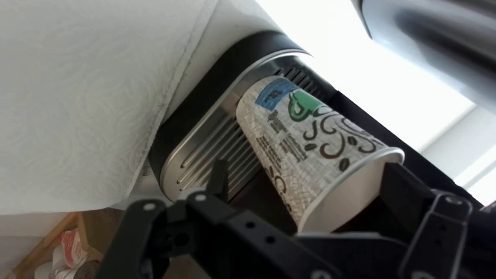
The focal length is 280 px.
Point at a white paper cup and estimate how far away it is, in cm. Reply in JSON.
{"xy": [322, 158], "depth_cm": 17.4}
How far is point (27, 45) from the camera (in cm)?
17.0
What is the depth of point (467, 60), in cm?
22.3
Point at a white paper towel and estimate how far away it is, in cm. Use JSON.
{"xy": [95, 54], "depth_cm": 19.2}
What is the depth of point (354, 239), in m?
0.095
